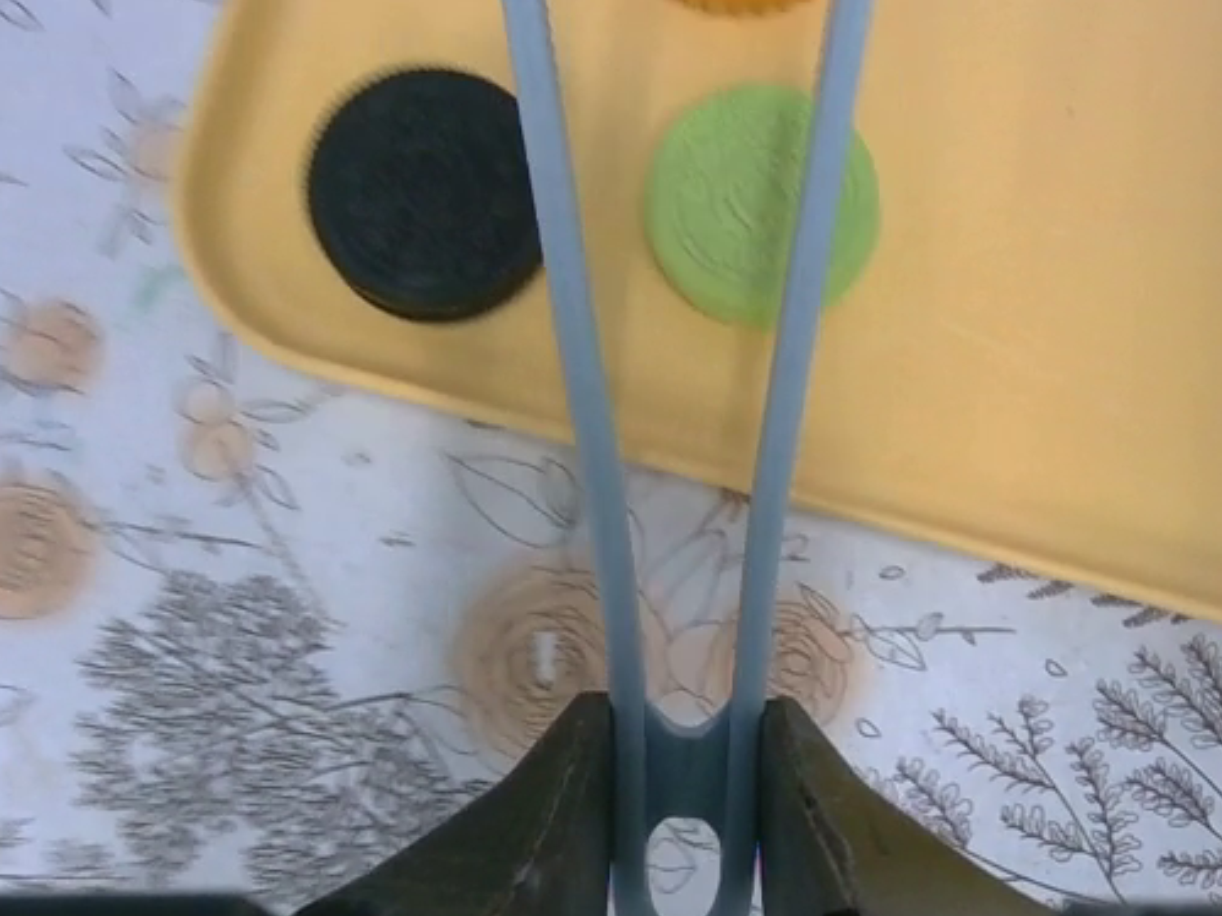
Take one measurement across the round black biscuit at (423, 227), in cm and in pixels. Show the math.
True size ~ 4.7 cm
Edge pixels: (398, 71), (440, 325)
Size in the image = sqrt((440 - 398)**2 + (325 - 71)**2) = 257 px
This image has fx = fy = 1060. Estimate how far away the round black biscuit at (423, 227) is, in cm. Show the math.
Distance from the camera = focal length * true size / size in the image = 1060 * 4.7 / 257 = 19.4 cm
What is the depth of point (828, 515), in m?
0.201
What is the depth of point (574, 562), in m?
0.202
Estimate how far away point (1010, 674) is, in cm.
20.1
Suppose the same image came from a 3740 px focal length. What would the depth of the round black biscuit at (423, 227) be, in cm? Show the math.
Distance from the camera = focal length * true size / size in the image = 3740 * 4.7 / 257 = 68.4 cm
